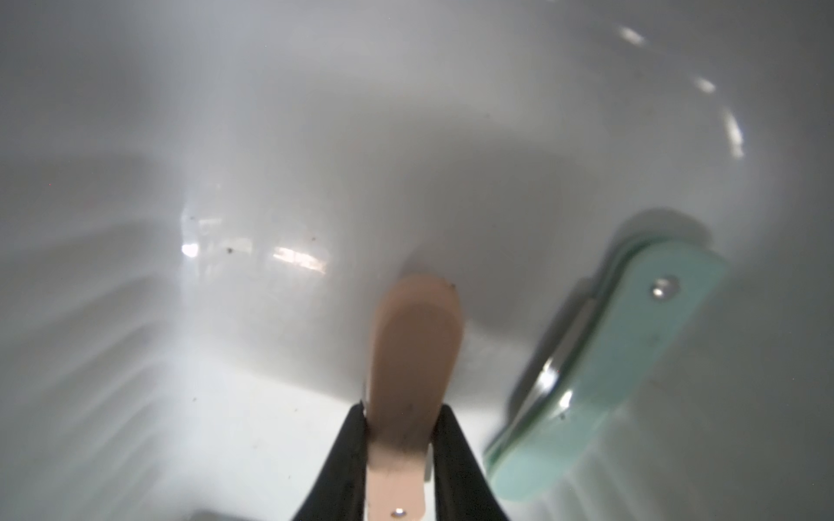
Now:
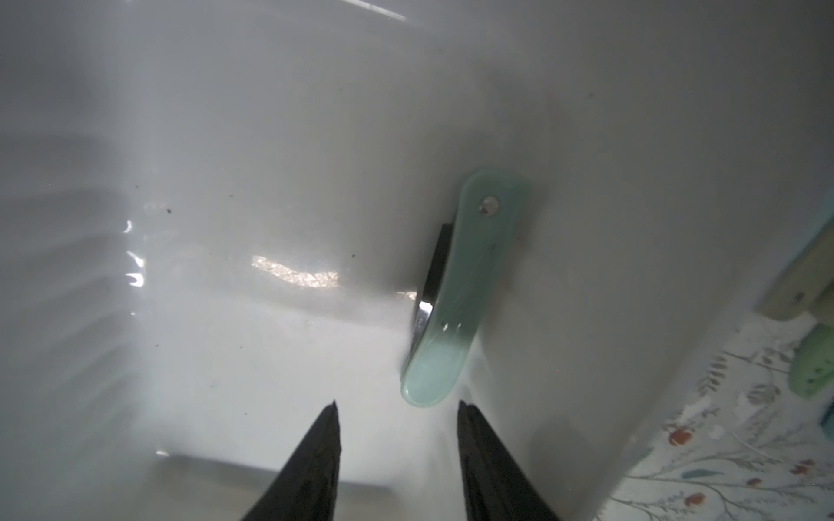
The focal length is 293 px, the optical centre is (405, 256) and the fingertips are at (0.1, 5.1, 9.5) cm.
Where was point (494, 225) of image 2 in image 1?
[663, 312]
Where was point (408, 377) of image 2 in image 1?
[500, 466]
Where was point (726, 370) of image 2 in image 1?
out of view
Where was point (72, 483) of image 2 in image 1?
out of view
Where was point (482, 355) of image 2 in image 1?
[601, 454]
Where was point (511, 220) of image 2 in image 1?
[685, 310]
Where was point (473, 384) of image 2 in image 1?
[582, 486]
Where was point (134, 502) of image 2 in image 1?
out of view
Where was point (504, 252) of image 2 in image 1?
[664, 344]
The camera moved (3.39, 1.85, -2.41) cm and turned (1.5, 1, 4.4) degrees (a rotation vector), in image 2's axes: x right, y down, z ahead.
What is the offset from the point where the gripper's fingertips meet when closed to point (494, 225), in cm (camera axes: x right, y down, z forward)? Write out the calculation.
Same point in image 1: (663, 312)
Lens distortion: small
With the camera's turn undone = (663, 312) rotated by (-1.5, -1, -4.4) degrees = (659, 299)
Disparity in x = 659 - 494 = 165 px
Pixels from centre = 659 - 405 = 254 px
Depth = (focal length * move right - pixels from centre * move ahead) / disparity = (293 * 3.39 - 254 * (-2.41)) / 165 = (993.27 - (-612.14)) / 165 = 1605.41 / 165 = 9.7 cm
Right of the camera = (x - centre x) * depth / focal length = (494 - 405) * 9.7 / 293 = 2.9 cm
Down from the camera = (y - centre y) * depth / focal length = (225 - 256) * 9.7 / 293 = -1.0 cm
From the fingertips = (right, down, depth) - fingertips = (2.9, -1.0, 9.7) - (0.1, 5.1, 9.5) = (2.8, -6.1, 0.2) cm
Between the fingers? no
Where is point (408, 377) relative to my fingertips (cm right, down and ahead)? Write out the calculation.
Same point in image 1: (500, 466)
Lens distortion: small
With the camera's turn undone = (500, 466) rotated by (-1.5, -1, -4.4) degrees = (512, 469)
Disparity in x = 512 - 408 = 104 px
Pixels from centre = 512 - 405 = 107 px
Depth = (focal length * move right - pixels from centre * move ahead) / disparity = (293 * 3.39 - 107 * (-2.41)) / 104 = (993.27 - (-257.87)) / 104 = 1251.14 / 104 = 12.0 cm
Right of the camera ~ 0.1 cm
Down from the camera ~ 4.7 cm
From the fingertips = (right, down, depth) - fingertips = (0.1, 4.7, 12.0) - (0.1, 5.1, 9.5) = (0.0, -0.4, 2.5) cm
Between the fingers? no
